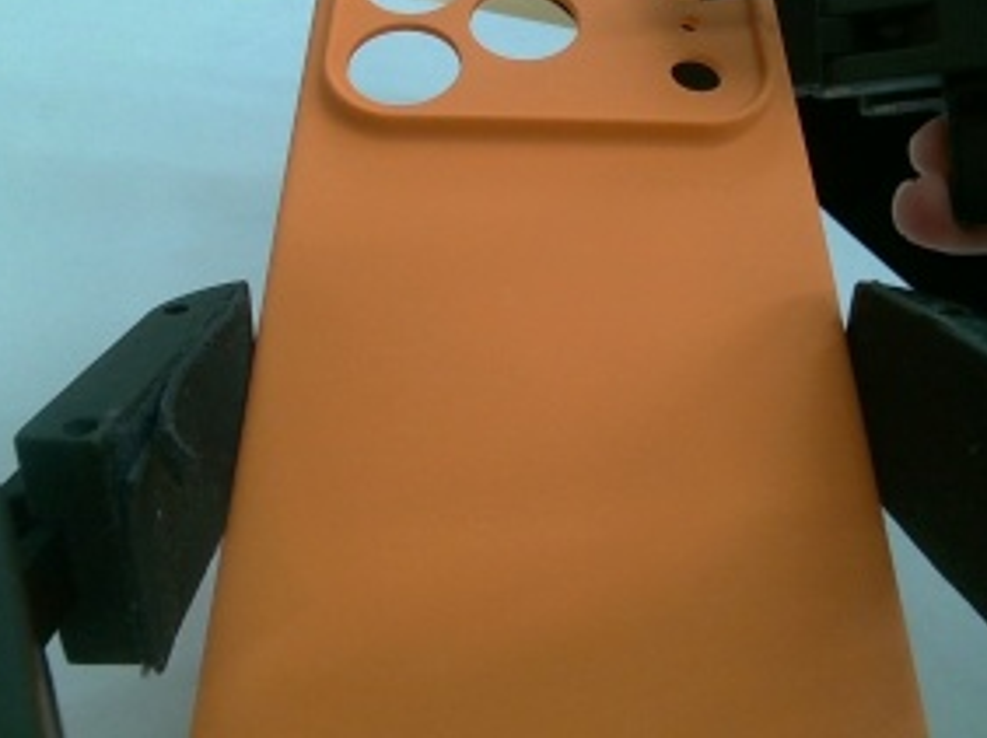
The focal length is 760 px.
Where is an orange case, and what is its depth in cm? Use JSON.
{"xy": [558, 540], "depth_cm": 8.0}
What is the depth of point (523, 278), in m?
0.09
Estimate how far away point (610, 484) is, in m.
0.08
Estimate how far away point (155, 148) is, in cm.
22.7
